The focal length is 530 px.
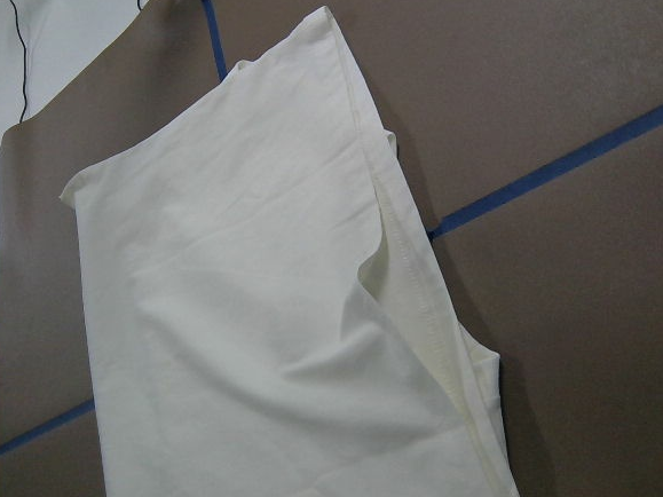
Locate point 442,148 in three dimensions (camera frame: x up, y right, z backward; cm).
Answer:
(6.6, 7.3, -34.7)

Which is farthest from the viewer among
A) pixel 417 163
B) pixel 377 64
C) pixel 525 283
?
pixel 377 64

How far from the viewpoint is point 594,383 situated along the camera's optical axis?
0.873 ft

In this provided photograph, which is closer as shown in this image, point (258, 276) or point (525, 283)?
point (525, 283)

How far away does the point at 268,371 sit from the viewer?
0.37 m

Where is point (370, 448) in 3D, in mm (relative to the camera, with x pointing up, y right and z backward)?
(-120, 23, -318)

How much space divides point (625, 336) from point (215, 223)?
31.5cm

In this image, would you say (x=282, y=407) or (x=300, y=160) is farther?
(x=300, y=160)

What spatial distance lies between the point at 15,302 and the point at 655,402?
627mm

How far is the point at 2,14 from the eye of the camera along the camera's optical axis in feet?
3.72

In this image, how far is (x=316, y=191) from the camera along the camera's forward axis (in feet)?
1.30

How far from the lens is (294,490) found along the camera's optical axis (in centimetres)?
34.1

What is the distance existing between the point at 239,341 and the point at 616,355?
0.816 feet

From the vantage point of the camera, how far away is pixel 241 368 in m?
0.38

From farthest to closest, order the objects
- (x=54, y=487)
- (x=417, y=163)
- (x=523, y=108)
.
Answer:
(x=54, y=487)
(x=417, y=163)
(x=523, y=108)

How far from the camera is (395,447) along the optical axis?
30.9 centimetres

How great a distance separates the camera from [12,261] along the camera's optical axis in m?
0.64

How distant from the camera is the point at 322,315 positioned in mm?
363

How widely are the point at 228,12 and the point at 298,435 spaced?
398 millimetres

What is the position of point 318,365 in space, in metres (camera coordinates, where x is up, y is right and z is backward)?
(-0.077, -0.008, -0.348)

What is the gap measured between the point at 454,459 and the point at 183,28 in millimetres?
486

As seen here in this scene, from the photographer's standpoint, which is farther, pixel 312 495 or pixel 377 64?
pixel 377 64

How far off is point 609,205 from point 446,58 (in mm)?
151
